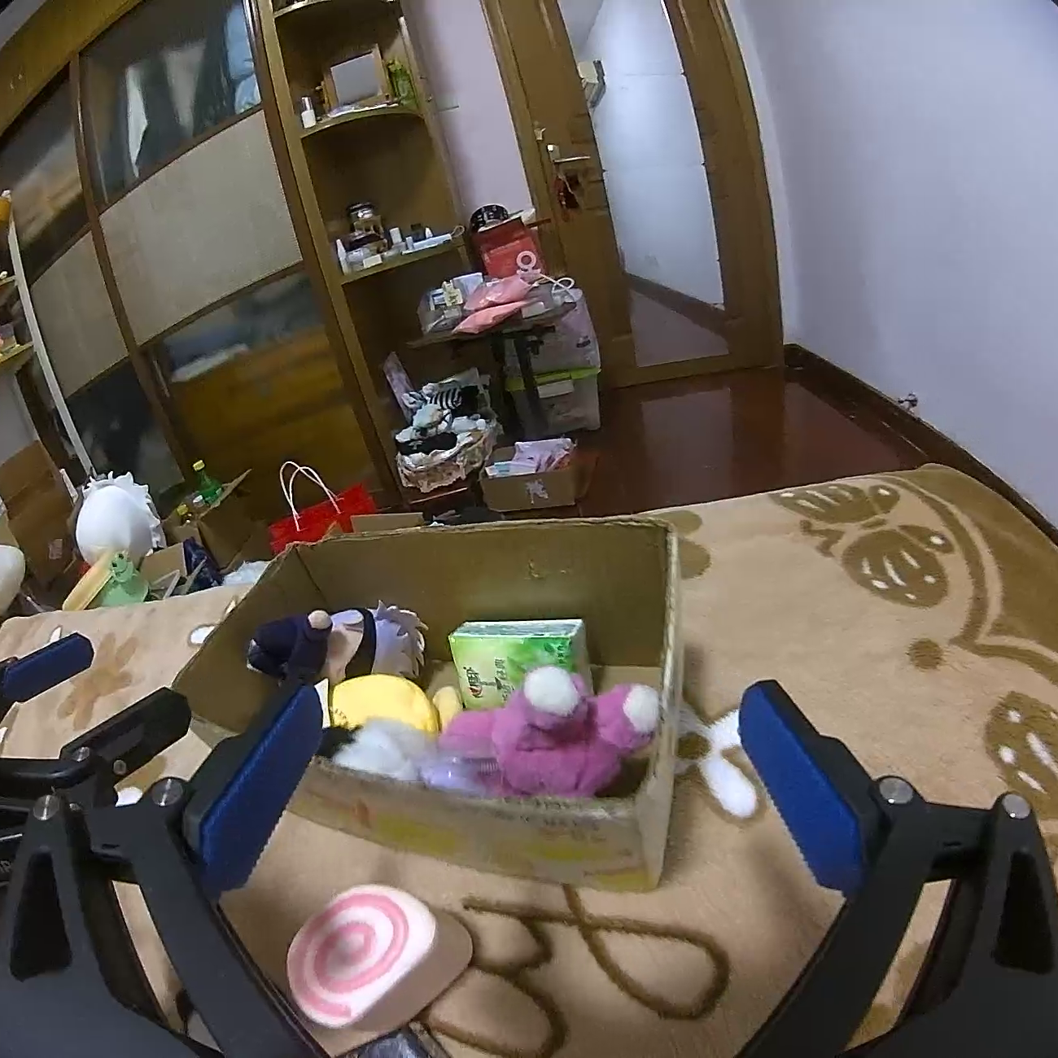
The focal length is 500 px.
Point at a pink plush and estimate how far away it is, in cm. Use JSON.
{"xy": [558, 741], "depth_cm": 17.6}
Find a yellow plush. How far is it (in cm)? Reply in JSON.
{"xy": [379, 705], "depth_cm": 25.3}
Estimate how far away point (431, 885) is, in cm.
20.7
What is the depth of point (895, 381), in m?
1.190
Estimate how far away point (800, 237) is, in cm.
143.0
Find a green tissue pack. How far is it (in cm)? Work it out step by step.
Location: (518, 652)
Opposite edges: (454, 668), (587, 650)
Size in pixels = √((587 - 454)² + (668 - 650)²) = 134 px
Actual size ≈ 7.4 cm
Depth = focal length · actual size / size in pixels = 500 · 7.4 / 134 = 27.6 cm
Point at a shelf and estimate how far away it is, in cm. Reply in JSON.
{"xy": [404, 258], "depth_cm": 109.6}
